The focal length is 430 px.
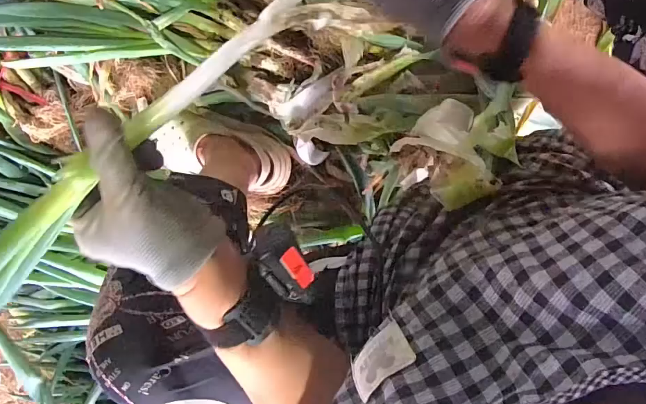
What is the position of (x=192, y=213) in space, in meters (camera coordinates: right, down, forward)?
(-0.090, 0.009, 0.281)

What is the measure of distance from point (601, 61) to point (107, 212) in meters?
0.357

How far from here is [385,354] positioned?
0.240m

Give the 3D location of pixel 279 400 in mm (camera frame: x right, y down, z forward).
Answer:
(-43, 161, 322)

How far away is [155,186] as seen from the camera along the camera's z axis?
0.262 meters

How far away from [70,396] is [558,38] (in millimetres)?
1091

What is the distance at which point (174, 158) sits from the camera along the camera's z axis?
0.709 m

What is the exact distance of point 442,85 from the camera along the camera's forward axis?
550mm

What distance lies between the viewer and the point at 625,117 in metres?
0.251

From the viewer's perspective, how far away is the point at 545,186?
35.7cm

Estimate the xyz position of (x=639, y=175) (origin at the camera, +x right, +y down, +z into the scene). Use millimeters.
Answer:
(257, -17, 280)

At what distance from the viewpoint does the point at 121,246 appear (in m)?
0.258

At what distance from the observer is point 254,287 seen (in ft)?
1.007

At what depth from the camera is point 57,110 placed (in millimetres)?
679

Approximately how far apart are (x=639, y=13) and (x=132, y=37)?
787mm

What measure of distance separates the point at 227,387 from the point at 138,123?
24.2 cm
